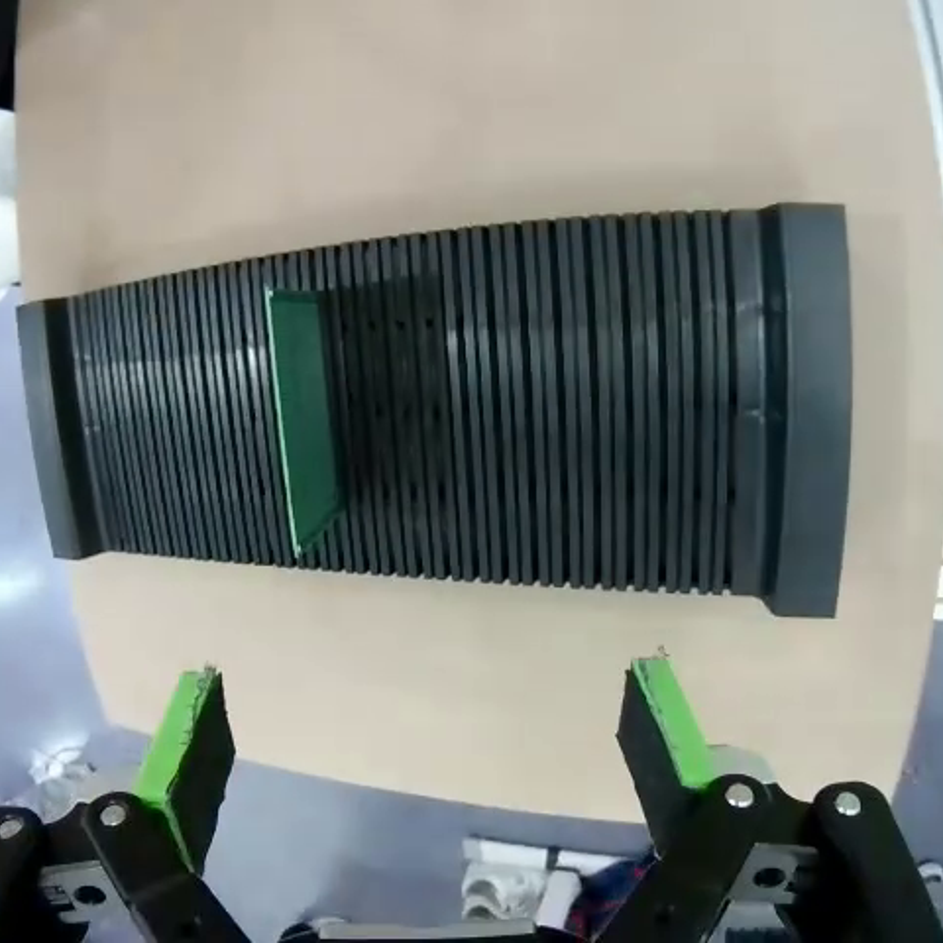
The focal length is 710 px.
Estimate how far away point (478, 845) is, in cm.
137.4
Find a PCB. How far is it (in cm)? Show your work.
Location: (303, 417)
Edge pixels: (290, 291), (317, 541)
Apparent span = √((317 - 290)² + (541 - 291)²) = 251 px
True span ≈ 12.6 cm
Distance = focal length · true span / apparent span = 710 · 12.6 / 251 = 35.6 cm
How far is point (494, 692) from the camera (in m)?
0.40
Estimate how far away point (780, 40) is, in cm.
26.7
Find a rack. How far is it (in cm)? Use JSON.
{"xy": [588, 393], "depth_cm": 32.2}
